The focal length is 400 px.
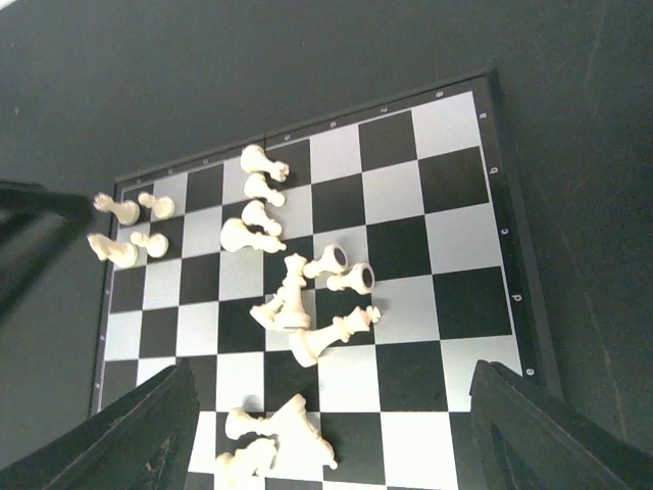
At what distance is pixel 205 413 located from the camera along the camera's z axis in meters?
0.23

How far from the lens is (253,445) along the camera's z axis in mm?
203

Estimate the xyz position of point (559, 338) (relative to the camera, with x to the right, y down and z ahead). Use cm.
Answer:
(10.8, 4.2, 18.0)

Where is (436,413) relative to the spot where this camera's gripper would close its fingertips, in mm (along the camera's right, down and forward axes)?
(48, 42, 83)

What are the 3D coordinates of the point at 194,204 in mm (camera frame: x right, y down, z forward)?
(-87, -28, 271)

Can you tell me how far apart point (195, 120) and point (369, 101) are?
0.475 feet

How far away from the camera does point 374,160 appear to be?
0.22m

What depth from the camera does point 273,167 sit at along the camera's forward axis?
0.24 m

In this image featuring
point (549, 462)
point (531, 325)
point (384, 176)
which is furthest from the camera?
point (384, 176)

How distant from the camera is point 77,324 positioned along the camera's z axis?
31.3 cm

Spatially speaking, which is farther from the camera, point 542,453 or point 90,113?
point 90,113

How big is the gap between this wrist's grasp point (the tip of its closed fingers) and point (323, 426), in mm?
117

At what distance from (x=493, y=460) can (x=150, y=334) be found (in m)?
0.23

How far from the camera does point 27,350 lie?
330mm

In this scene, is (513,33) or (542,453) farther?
(513,33)

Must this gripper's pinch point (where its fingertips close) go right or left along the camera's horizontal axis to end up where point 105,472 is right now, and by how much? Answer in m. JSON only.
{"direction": "left", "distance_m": 0.035}

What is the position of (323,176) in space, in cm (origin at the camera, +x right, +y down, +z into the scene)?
(0.1, -4.1, 23.5)

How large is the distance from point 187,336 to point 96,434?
19.3 centimetres

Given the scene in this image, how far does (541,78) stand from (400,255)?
124mm

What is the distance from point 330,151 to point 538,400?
19.1 cm

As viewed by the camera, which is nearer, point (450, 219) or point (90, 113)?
point (450, 219)

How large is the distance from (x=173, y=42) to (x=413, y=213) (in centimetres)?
28.5

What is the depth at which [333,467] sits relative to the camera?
0.620ft

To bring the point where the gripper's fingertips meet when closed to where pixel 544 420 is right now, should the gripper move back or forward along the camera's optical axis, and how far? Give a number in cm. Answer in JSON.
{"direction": "back", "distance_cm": 3.2}

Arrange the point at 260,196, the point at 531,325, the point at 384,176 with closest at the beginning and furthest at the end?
1. the point at 531,325
2. the point at 384,176
3. the point at 260,196

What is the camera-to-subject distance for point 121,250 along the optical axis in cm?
27.3

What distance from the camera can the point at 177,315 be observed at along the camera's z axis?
0.25m
